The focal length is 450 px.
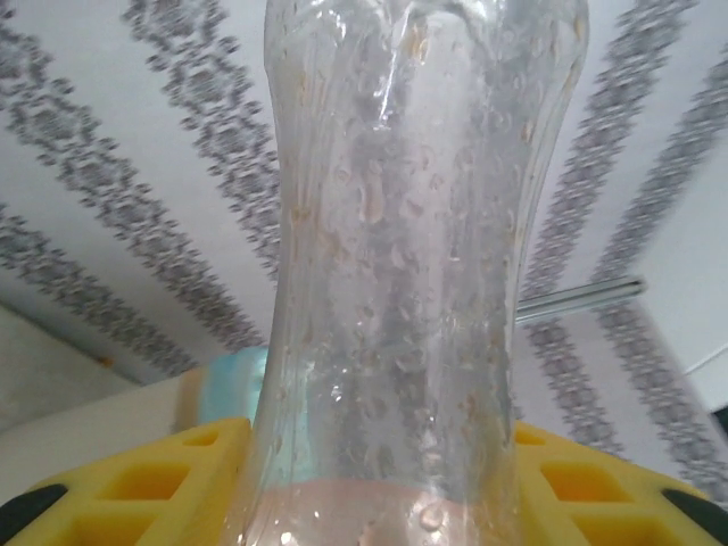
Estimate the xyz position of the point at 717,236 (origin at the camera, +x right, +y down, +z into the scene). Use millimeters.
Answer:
(653, -74, 800)

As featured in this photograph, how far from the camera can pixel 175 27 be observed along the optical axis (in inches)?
12.97

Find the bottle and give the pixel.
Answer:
(398, 284)

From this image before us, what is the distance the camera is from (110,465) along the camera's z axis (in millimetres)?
69

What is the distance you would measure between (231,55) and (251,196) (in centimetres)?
16.2

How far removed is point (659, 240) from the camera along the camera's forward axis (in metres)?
0.77

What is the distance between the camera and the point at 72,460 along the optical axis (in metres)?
0.41

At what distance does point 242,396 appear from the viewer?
415 mm

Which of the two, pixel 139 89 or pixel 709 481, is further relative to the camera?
pixel 709 481

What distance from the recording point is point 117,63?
1.119ft

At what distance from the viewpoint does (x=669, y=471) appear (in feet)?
2.29

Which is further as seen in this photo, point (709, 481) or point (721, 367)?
point (721, 367)

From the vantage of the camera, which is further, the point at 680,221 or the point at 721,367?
the point at 721,367

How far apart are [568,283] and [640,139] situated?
35.1 cm

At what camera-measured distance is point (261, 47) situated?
0.35 meters

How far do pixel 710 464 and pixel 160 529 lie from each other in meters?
0.91

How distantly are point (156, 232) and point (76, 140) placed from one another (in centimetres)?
13.7

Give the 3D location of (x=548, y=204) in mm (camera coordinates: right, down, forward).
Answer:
(265, -100, 615)
